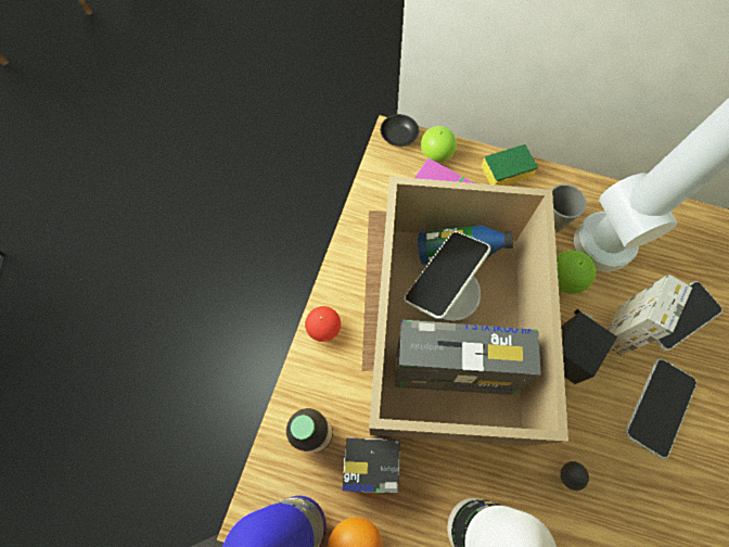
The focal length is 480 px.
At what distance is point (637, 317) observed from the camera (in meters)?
0.72

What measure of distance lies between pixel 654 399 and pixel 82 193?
1.83 metres

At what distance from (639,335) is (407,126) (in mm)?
596

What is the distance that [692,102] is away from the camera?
3.142 feet

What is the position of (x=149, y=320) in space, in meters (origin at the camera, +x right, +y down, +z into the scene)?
(-0.675, 0.149, 1.576)

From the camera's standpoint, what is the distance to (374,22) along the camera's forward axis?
2043 millimetres

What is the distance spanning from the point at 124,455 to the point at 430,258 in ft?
3.73

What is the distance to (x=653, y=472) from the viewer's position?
0.74 m

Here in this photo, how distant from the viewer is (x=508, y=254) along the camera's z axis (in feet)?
2.89

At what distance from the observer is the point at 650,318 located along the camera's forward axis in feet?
2.19

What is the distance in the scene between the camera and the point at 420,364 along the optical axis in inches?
25.80

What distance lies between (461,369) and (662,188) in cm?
39.9

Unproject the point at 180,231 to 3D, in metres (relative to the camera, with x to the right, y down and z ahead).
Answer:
(-0.621, -0.143, 1.691)

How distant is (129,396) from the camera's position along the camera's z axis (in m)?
1.49

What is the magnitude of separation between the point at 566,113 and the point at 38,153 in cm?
179.6

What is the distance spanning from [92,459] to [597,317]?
140.4cm

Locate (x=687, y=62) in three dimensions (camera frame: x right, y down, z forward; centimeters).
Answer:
(63.4, -41.4, 88.5)

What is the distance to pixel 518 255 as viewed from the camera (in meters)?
0.87
